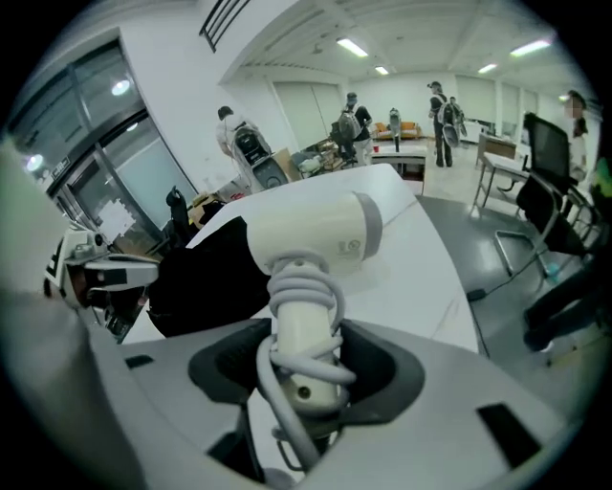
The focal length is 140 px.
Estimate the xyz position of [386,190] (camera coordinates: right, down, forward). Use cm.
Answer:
(17.2, -12.3, 27.8)

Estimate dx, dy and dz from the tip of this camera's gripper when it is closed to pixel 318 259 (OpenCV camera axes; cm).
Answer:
(1.6, -4.3, 0.8)

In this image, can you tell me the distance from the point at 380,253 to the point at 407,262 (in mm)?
38

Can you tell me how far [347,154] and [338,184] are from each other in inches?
136.91

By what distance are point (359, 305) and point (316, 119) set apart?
16.115 feet

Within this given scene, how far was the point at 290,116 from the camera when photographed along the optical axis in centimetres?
271.2

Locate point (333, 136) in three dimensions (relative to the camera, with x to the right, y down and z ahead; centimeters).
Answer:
(60.1, -255.9, 281.6)

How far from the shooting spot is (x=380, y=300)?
143 mm

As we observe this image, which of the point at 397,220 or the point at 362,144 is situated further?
the point at 362,144

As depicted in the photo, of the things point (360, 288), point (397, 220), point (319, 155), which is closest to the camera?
point (360, 288)

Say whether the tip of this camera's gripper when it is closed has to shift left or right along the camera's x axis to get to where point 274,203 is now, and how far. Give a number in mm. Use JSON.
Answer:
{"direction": "left", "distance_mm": 89}

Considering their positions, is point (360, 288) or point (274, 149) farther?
point (274, 149)

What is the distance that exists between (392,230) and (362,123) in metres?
2.843

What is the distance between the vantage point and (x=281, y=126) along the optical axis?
2526 millimetres

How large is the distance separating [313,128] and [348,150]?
1380 millimetres

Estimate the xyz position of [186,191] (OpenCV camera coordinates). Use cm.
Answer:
(-206.0, -96.1, 197.4)

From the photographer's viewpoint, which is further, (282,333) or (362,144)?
(362,144)

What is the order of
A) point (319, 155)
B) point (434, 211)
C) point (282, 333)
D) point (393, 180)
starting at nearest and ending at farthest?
point (282, 333) → point (393, 180) → point (434, 211) → point (319, 155)

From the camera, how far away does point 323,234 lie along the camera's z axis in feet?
0.387

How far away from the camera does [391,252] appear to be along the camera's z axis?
0.585 ft

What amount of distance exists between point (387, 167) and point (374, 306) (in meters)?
0.409

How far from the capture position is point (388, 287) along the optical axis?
0.488ft

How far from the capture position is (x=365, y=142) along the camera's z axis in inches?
86.93

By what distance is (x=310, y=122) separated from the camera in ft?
10.589

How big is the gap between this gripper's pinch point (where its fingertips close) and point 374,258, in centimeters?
12.8

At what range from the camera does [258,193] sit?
55.1 centimetres
